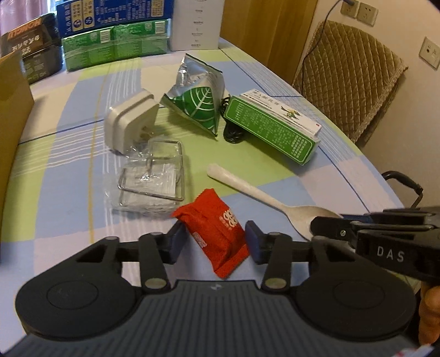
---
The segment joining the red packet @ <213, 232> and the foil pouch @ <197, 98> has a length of 6.9 inches.
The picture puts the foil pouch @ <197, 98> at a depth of 9.8 inches.
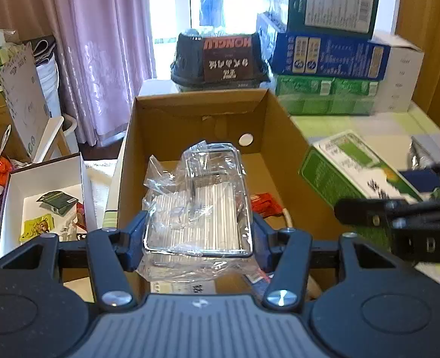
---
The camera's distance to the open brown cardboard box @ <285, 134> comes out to 15.2 inches.
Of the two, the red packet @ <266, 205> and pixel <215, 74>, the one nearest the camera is the red packet @ <266, 205>.
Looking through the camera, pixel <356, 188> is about 6.8 inches away.
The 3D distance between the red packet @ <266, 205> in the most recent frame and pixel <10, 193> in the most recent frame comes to 27.7 inches.
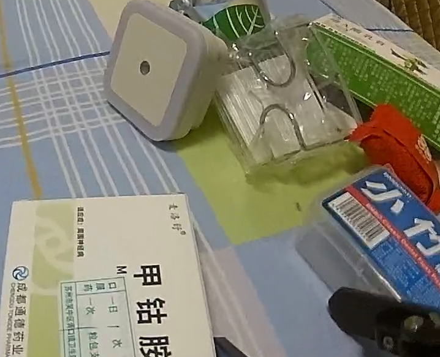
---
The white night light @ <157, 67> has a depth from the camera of 9.1 inches.
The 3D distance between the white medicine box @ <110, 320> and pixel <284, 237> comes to 4.0 inches.
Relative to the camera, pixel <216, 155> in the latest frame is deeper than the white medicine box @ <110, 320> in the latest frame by 4.3 inches.
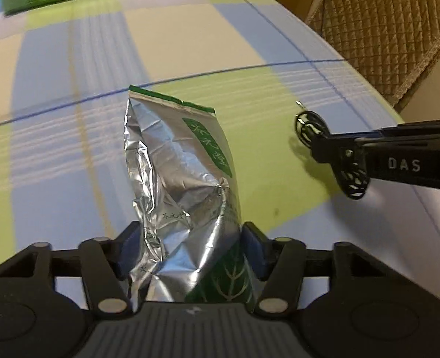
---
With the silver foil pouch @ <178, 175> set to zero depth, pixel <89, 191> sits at 1.7 inches.
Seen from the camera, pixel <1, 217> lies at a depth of 6.1 inches.
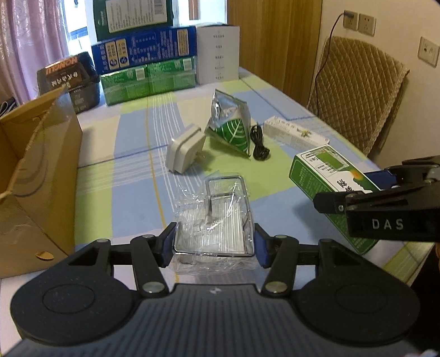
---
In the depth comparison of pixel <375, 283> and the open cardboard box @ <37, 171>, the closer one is pixel <375, 283>.
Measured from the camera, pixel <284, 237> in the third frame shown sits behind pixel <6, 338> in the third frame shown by 3.5 inches.
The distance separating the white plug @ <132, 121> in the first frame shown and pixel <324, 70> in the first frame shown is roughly 32.1 inches.
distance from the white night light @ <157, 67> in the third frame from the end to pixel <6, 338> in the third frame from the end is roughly 6.1 inches
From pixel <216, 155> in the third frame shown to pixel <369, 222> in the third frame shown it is 3.7 inches.
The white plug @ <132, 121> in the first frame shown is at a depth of 7.3 inches.
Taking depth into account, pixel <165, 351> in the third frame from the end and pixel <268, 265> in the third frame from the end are 3.1 inches apart.
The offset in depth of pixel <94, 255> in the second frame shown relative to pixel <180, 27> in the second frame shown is -57.4 inches.
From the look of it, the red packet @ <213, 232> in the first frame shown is 5.5 inches from the camera.
